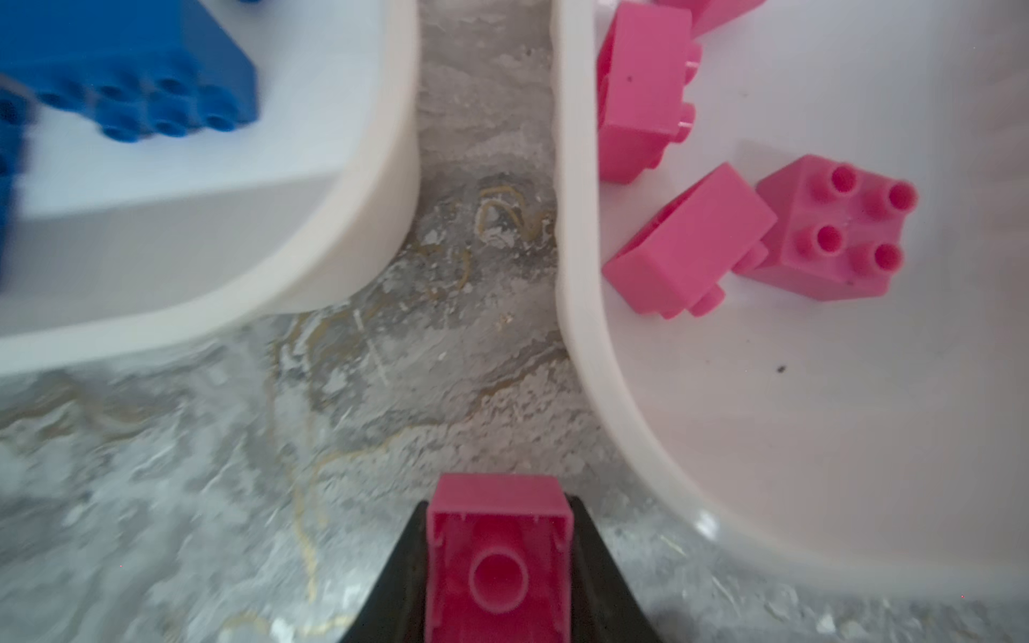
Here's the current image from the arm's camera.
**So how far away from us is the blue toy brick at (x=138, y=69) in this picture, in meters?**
0.096m.

